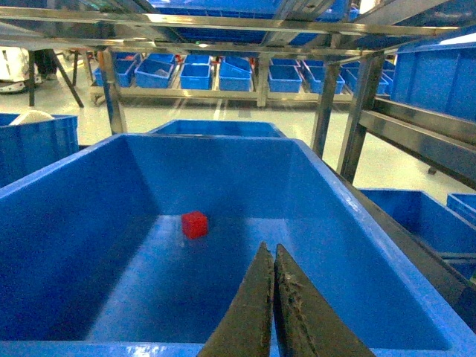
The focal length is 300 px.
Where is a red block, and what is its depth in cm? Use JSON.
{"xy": [194, 222], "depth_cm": 53.1}
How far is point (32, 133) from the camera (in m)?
0.777
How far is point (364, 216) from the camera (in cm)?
26.4
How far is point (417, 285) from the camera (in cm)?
18.1
